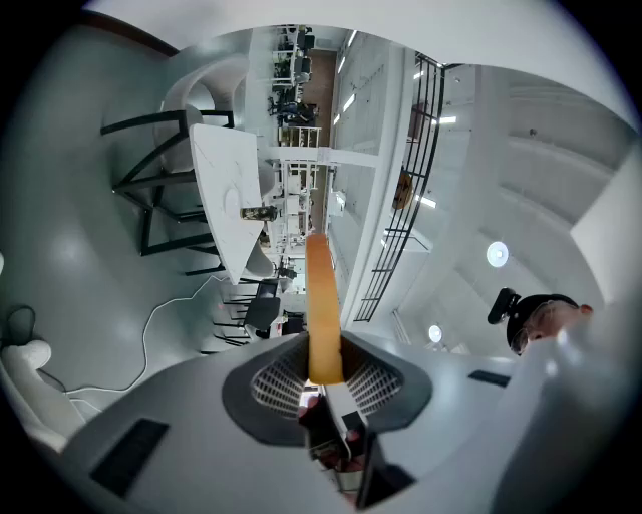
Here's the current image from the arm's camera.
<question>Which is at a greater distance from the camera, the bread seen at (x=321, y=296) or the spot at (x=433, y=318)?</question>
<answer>The spot at (x=433, y=318).</answer>
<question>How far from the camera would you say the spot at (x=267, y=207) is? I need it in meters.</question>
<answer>0.733m.</answer>
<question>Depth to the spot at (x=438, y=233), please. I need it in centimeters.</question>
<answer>319.7cm.</answer>
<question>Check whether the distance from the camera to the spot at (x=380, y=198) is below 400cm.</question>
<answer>Yes.</answer>
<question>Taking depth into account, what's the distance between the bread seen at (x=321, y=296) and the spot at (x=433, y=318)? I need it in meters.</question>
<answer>5.171m.</answer>
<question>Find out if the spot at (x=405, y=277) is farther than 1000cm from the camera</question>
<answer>No.</answer>
